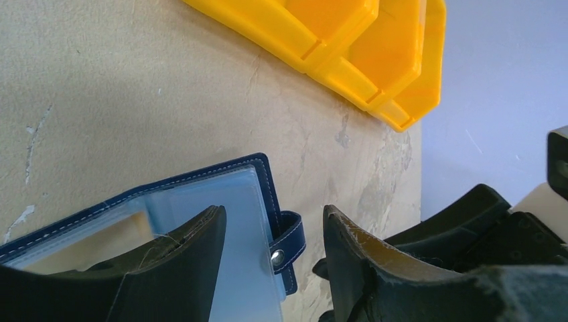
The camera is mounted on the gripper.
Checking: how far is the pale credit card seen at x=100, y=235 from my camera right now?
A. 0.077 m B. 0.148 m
B
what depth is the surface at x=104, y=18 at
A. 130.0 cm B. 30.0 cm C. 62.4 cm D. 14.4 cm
D
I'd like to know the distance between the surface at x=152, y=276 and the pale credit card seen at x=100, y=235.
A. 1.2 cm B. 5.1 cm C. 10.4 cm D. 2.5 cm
C
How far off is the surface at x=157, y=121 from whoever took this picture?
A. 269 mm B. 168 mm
B
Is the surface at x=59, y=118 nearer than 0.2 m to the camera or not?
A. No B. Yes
B
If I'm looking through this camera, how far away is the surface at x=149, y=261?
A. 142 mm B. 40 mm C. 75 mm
C
